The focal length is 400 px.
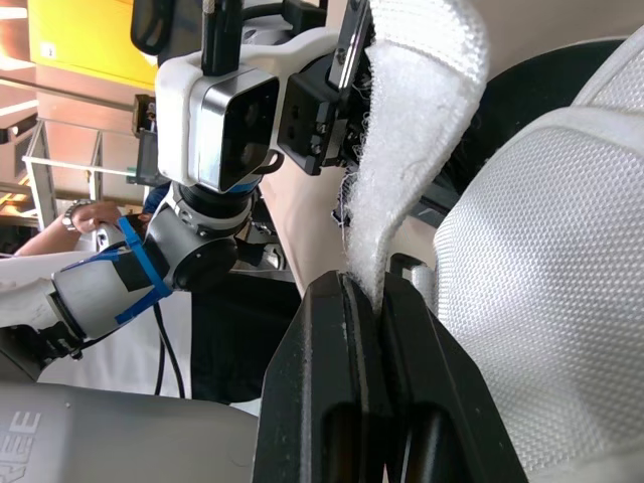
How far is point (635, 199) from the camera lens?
96 millimetres

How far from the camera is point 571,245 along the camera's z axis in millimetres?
107

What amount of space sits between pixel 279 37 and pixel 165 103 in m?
0.09

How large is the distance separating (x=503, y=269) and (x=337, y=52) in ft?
0.37

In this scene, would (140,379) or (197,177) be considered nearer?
(197,177)

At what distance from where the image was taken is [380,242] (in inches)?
2.92

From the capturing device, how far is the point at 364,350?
0.212ft

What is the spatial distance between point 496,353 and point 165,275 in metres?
0.26

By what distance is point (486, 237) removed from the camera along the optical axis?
140 millimetres

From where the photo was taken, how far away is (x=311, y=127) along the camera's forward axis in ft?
0.58

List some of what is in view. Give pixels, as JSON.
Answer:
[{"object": "white fuzzy strap", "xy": [404, 152]}]

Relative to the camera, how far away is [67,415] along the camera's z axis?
24.0cm

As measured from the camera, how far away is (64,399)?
24.7 centimetres

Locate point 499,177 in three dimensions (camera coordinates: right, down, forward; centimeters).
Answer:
(6.5, -2.5, 14.2)

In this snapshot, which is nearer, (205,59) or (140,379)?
(205,59)

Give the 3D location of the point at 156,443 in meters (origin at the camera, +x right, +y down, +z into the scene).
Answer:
(-0.104, 0.124, 0.246)

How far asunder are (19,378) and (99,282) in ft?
0.27

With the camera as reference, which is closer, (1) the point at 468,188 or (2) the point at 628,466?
(2) the point at 628,466
